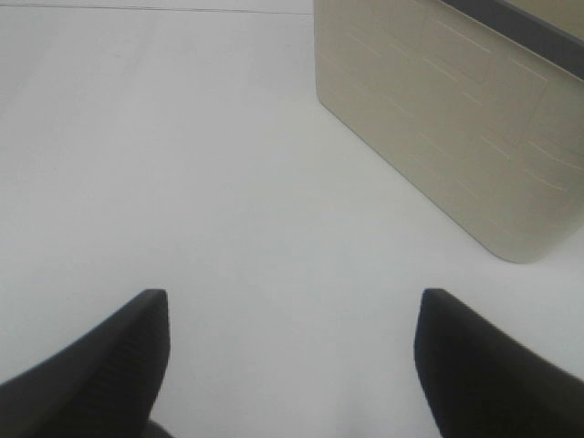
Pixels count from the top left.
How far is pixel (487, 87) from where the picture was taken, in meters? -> 0.322
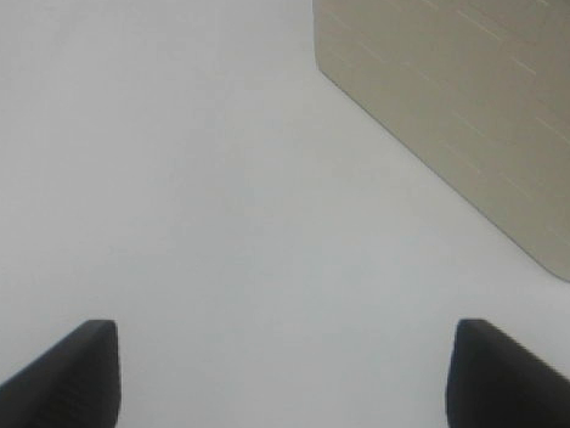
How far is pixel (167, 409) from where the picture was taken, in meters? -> 0.358
